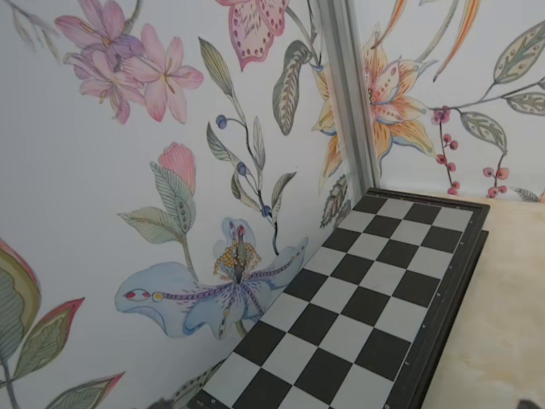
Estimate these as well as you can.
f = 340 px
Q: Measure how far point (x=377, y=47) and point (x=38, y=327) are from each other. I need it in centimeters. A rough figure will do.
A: 43
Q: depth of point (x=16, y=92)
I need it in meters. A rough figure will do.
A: 0.24
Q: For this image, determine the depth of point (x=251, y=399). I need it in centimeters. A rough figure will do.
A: 27
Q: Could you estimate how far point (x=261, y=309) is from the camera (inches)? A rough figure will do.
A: 16
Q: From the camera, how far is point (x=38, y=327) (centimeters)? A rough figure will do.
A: 25
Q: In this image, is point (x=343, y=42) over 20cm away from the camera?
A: yep
